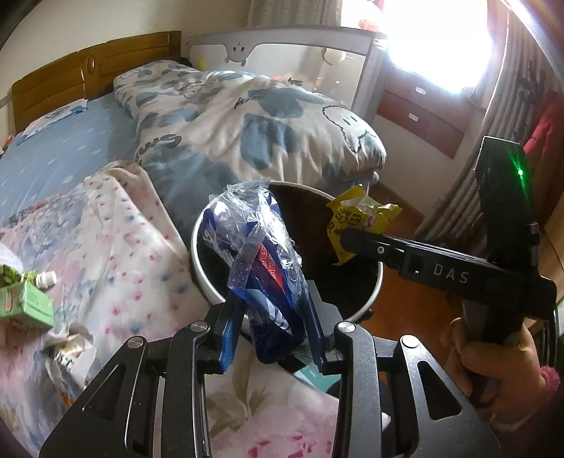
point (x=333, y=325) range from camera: 3.1 in
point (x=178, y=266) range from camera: 7.8 in
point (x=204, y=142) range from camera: 13.1 in
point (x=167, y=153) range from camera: 12.1 in
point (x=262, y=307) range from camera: 3.6 in
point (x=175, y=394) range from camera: 1.7 in
